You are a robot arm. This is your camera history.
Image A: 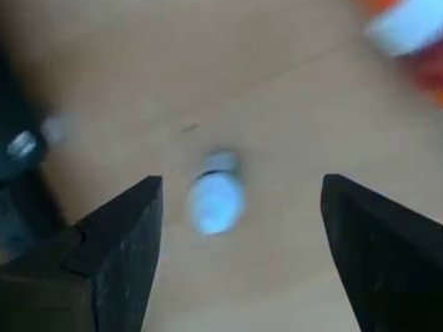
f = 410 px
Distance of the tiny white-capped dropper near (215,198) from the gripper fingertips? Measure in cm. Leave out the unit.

4.0

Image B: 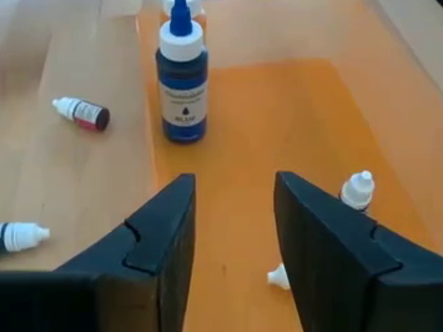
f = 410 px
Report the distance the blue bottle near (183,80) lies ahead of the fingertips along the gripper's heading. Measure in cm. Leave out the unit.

16.0

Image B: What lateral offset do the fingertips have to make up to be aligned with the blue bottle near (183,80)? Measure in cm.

left 1.8

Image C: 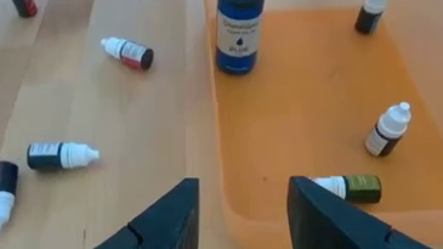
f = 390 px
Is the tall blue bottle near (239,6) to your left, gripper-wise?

no

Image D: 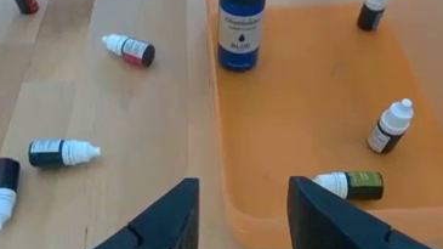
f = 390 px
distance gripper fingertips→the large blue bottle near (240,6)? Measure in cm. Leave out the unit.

19.6

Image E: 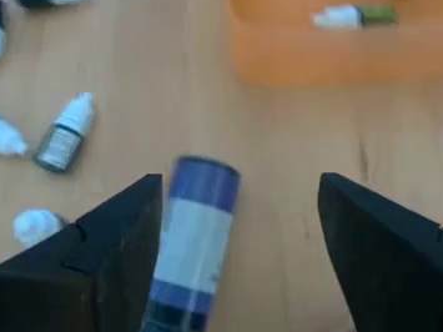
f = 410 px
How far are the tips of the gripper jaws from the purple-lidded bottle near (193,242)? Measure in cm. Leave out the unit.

7.7

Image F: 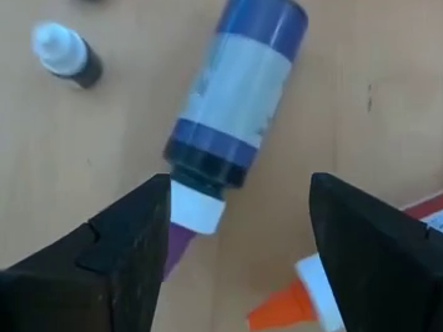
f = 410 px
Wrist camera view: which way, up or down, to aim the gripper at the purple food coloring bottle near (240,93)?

up

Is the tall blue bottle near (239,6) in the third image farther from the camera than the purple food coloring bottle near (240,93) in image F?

yes

